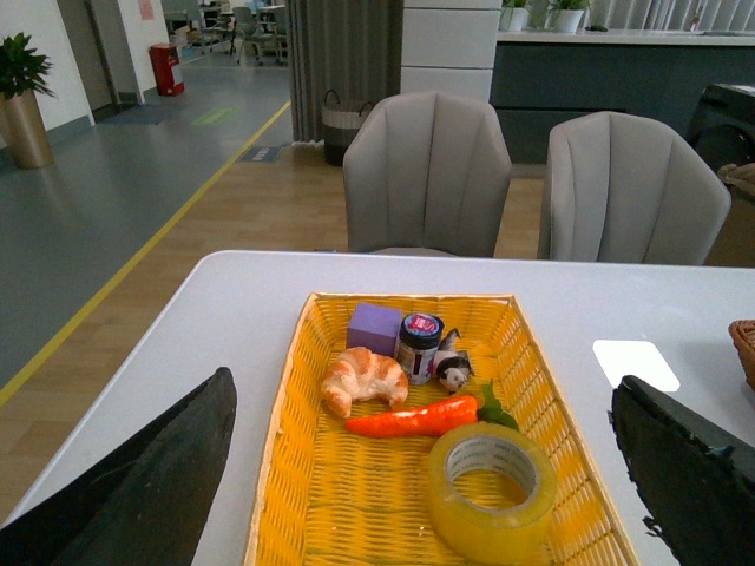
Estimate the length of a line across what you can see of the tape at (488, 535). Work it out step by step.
Actual size ≈ 10.9 cm
Opposite edges: (429, 493), (555, 493)
Size in the image = 555 - 429 = 126 px
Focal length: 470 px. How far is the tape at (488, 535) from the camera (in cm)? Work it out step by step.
Distance = focal length · actual size / size in the image = 470 · 10.9 / 126 = 40.7 cm
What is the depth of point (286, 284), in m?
0.791
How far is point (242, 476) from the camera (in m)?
0.471
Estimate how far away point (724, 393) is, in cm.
58.2
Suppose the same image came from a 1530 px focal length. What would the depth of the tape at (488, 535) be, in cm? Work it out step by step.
Distance = focal length · actual size / size in the image = 1530 · 10.9 / 126 = 132.4 cm
